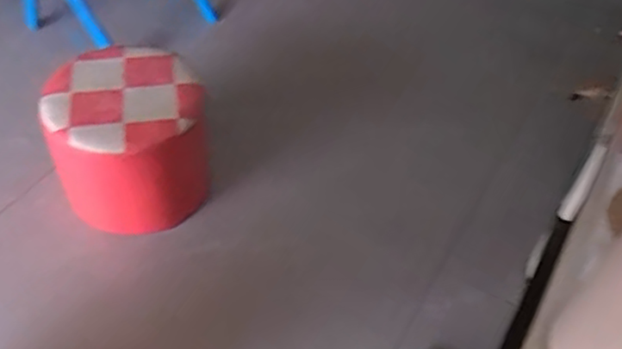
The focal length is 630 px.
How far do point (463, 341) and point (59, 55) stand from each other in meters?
1.17

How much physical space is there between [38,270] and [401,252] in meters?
0.68

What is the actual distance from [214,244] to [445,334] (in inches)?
18.93

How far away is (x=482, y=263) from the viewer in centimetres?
119.7

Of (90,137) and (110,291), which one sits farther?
(110,291)

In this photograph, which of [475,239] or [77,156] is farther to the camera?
[475,239]

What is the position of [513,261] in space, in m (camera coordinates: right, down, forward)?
(0.384, 0.165, 1.189)

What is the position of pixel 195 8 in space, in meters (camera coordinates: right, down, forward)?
(-0.311, -0.447, 1.686)

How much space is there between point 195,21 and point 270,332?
0.92m

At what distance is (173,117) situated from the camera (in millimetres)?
1109

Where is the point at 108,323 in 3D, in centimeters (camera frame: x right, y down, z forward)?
(-36.1, 26.7, 112.5)

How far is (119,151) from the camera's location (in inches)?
41.53

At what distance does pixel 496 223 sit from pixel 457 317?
0.23 m

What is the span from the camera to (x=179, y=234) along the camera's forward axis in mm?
1258

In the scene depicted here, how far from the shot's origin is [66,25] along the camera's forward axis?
1.54m

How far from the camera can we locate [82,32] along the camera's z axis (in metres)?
1.53

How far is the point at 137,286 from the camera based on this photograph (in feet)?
3.88

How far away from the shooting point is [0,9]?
5.147ft

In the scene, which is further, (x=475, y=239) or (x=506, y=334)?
(x=475, y=239)

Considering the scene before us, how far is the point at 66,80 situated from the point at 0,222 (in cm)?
28.8

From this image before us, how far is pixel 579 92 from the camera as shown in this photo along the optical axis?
4.717 feet
